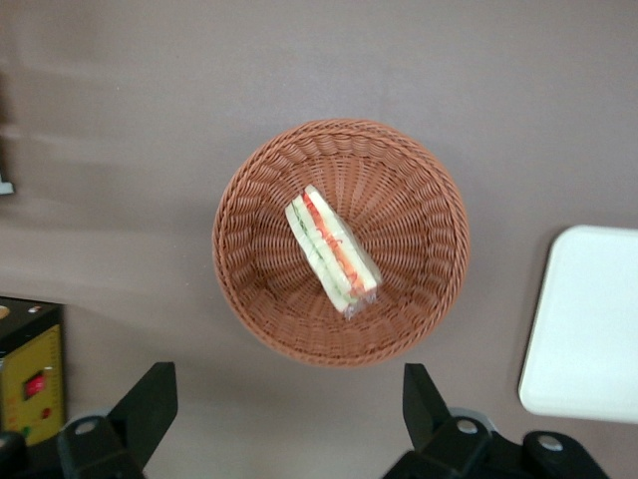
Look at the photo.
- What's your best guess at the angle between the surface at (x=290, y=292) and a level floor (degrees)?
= 5
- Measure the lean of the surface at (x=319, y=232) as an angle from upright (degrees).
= 45
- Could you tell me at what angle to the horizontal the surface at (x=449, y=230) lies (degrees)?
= 67
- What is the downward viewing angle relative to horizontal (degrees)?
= 77
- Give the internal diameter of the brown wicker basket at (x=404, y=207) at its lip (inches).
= 10.8
